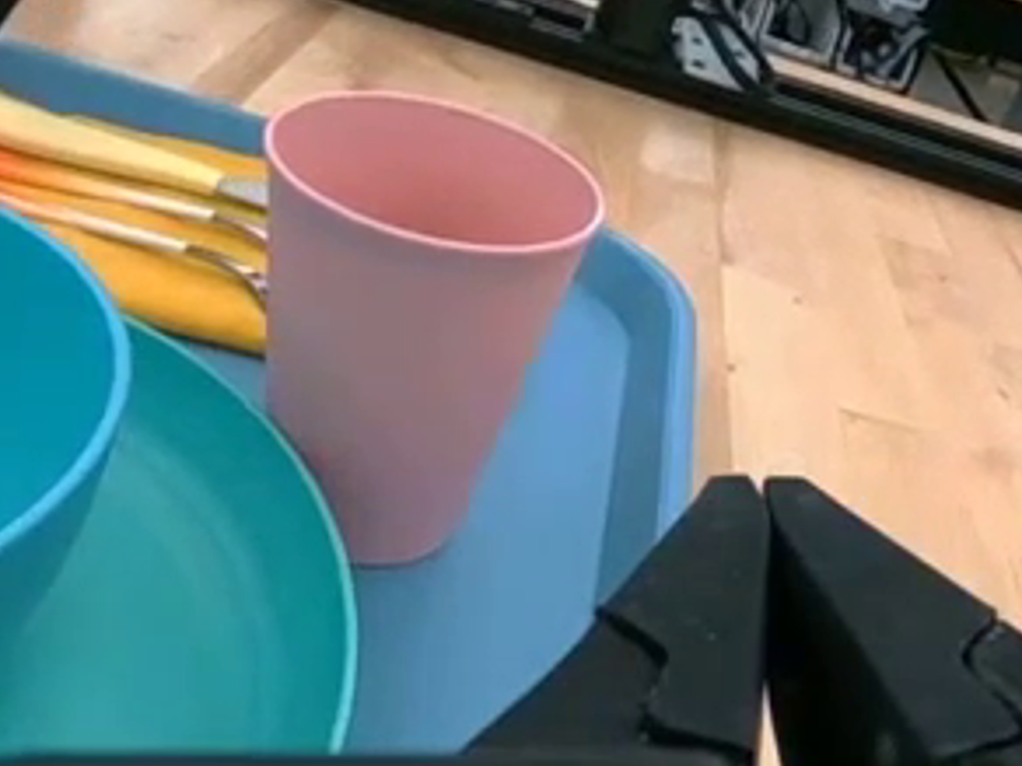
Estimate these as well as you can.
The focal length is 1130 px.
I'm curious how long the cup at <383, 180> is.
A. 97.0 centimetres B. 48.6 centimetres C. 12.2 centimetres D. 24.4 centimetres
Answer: C
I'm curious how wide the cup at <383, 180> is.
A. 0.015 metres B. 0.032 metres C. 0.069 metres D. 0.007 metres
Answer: C
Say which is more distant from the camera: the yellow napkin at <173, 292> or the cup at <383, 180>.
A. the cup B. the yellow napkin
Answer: B
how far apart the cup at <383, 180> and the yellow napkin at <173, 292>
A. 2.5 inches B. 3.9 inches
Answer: B
